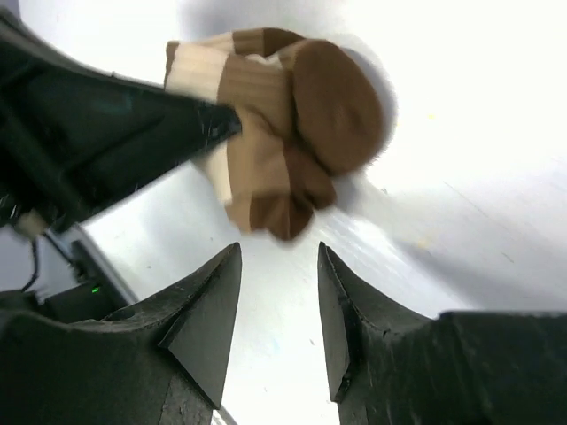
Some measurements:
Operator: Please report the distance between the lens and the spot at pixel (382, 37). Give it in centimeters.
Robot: The spot at pixel (382, 37) sits about 15.1 cm away.
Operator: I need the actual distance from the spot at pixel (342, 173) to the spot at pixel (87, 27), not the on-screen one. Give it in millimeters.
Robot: About 310 mm, straight-line.
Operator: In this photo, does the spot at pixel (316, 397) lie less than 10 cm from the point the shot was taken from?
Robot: no
